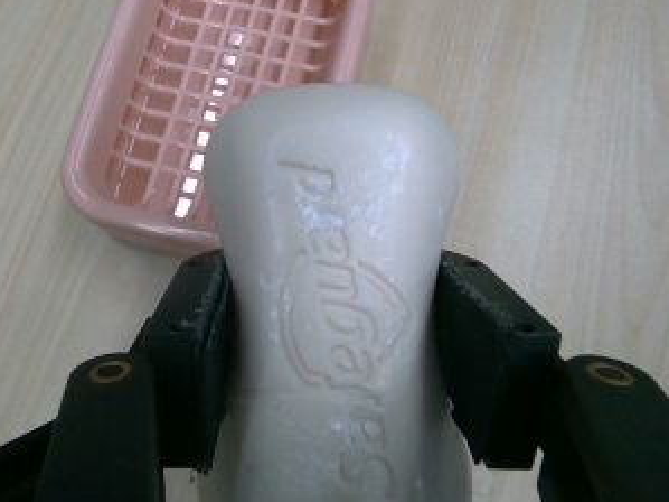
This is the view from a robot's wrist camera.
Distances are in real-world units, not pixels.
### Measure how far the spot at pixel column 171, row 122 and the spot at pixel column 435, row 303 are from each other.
Somewhere around 12.6 centimeters.

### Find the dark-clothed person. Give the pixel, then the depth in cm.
I can't find the dark-clothed person in this picture.

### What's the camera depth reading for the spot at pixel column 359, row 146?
Somewhere near 8.0 centimeters.

